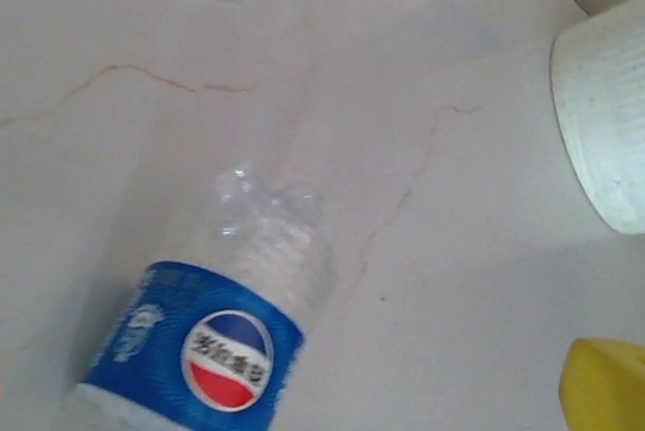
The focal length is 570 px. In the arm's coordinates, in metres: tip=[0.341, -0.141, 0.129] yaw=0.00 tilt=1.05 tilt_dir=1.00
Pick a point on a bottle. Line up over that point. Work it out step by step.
Bottle: at (166, 423)
Where the gripper would land: (25, 375)
Offset right in the image ≈ 0.018 m
Offset up in the image ≈ -0.012 m
Image right, in the arm's axes = (cos(yaw), sin(yaw)) = (cos(0.00), sin(0.00)) = (1.000, 0.000)
Image up, in the arm's axes = (-sin(yaw), cos(yaw)) = (0.000, 1.000)
Move = offset right × image right + offset up × image up = 0.018 × (1.000, 0.000) + (-0.012) × (0.000, 1.000) = (0.018, -0.012) m
Target = tip + move = (0.341, -0.141) + (0.018, -0.012) = (0.359, -0.153) m
Length of the move = √(0.018² + (-0.012)²) = 0.022 m
Lined up before moving (within 0.02 m)? 0.022 ≥ 0.02, so no
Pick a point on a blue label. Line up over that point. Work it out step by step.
Blue label: at (200, 350)
Where the gripper would land: (25, 375)
Offset right in the image ≈ 0.026 m
Offset up in the image ≈ 0.006 m
Image right, in the arm's axes = (cos(yaw), sin(yaw)) = (cos(0.00), sin(0.00)) = (1.000, 0.000)
Image up, in the arm's axes = (-sin(yaw), cos(yaw)) = (0.000, 1.000)
Move = offset right × image right + offset up × image up = 0.026 × (1.000, 0.000) + 0.006 × (0.000, 1.000) = (0.026, 0.006) m
Target = tip + move = (0.341, -0.141) + (0.026, 0.006) = (0.367, -0.135) m
Length of the move = √(0.026² + 0.006²) = 0.027 m
Lined up before moving (within 0.02 m)? 0.027 ≥ 0.02, so no
